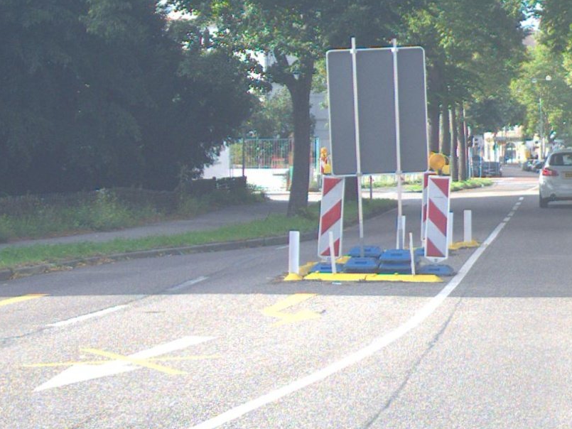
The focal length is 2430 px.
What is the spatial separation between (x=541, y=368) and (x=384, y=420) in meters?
3.92

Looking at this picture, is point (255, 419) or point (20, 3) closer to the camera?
point (255, 419)

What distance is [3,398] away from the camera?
50.4 feet

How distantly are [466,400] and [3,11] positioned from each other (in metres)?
49.6

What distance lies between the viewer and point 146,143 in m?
61.3

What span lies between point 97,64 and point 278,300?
3333 cm

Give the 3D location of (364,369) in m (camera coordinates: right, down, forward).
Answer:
(0.58, 1.14, 17.99)

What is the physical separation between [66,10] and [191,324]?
1416 inches

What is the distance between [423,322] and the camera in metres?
22.9

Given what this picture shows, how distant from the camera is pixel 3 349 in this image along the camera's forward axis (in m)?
19.3

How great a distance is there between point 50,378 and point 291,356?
110 inches

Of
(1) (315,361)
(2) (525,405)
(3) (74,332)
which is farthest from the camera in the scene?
(3) (74,332)

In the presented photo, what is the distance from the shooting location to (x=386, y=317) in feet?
77.3

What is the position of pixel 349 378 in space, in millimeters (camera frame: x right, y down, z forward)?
(452, 1154, 17280)

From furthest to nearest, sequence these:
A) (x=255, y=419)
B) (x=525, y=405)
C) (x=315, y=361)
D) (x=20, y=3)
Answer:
(x=20, y=3), (x=315, y=361), (x=525, y=405), (x=255, y=419)

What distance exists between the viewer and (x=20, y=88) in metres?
58.3

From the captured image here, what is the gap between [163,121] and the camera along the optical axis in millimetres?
63285

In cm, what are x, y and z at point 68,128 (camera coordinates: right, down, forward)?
(-517, -205, 5853)

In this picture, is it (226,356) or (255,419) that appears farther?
(226,356)

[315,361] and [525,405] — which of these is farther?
[315,361]

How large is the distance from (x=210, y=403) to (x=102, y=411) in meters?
0.88

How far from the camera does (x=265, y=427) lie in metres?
14.0

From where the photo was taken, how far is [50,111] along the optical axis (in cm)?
5839
